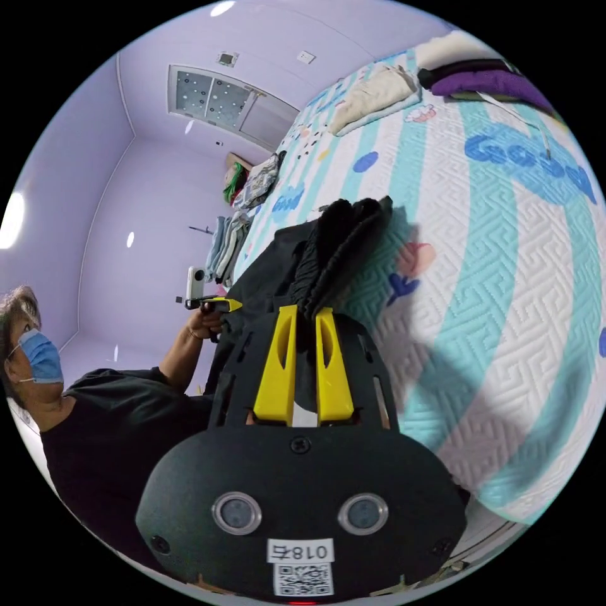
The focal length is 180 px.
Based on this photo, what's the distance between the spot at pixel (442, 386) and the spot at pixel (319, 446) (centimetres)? approx. 15.7 centimetres
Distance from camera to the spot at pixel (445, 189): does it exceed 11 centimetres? yes
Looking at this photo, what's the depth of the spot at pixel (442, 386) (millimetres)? approx. 132 millimetres
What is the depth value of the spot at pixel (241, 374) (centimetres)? approx. 7.3 centimetres
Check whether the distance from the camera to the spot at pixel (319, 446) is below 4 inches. yes
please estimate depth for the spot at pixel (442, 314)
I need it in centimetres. approx. 14.8 centimetres
